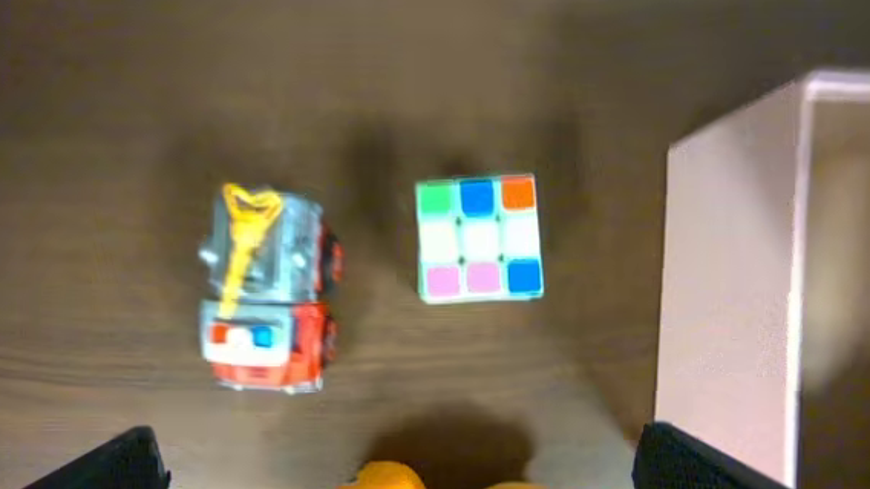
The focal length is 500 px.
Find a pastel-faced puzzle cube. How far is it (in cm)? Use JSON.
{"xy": [475, 212], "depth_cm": 24.0}
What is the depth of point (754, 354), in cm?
20.3
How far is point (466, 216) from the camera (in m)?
0.24
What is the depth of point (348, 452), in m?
0.29
